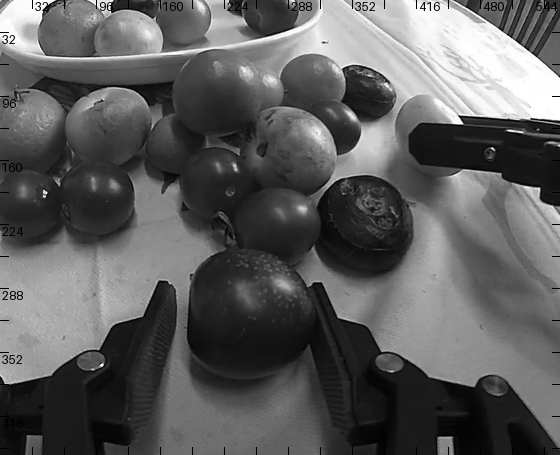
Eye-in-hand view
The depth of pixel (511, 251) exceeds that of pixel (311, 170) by 0.8 inches.
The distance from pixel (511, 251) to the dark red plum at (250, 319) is 5.6 inches.
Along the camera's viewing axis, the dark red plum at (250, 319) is 3.7 inches out.
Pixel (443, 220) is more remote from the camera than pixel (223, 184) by 1.3 inches.
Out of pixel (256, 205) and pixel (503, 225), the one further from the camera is pixel (503, 225).
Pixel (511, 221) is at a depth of 6.8 inches.
